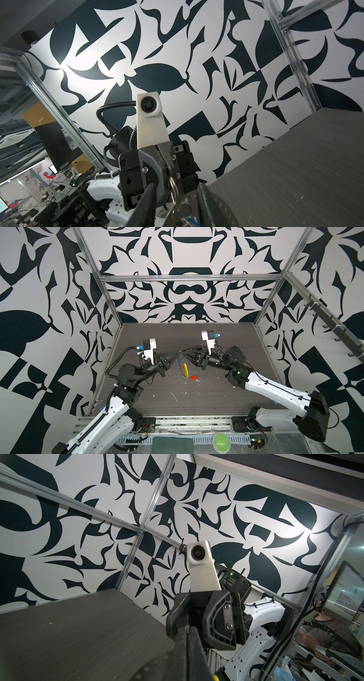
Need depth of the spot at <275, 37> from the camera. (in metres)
0.637 m

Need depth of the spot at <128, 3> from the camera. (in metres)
0.559 m

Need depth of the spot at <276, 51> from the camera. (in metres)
0.649 m

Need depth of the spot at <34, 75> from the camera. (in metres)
0.579 m

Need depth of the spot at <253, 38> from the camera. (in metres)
0.629 m

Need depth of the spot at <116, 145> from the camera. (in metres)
0.241 m

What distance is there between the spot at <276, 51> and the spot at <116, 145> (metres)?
0.767 m

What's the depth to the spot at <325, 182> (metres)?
0.402 m

